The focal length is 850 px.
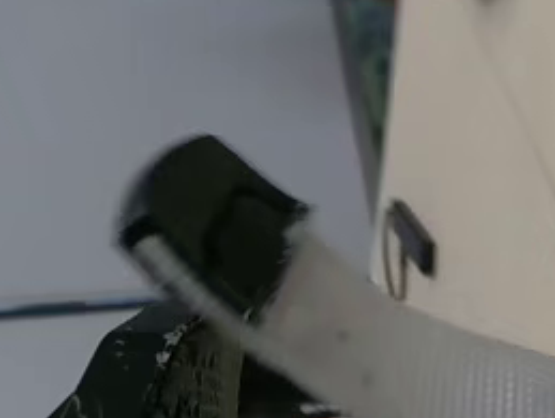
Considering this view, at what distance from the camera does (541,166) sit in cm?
39.7

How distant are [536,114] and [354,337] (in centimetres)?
33.2

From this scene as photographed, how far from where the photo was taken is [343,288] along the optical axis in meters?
0.094

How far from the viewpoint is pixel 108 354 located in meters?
0.076

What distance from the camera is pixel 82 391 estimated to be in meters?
0.073

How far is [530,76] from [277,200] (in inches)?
13.48

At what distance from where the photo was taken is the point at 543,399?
9.3 centimetres

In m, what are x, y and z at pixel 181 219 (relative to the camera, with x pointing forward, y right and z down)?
(0.082, -0.009, 0.001)

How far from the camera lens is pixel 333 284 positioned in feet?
0.306

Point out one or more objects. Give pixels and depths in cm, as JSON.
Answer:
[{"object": "pale webbing strap", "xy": [438, 386], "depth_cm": 9.3}]

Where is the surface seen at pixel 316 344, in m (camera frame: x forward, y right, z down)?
(0.091, 0.004, 0.015)

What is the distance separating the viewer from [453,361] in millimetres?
93

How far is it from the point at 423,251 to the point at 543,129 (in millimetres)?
228

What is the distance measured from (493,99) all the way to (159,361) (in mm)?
416

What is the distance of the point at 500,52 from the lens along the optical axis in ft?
1.464
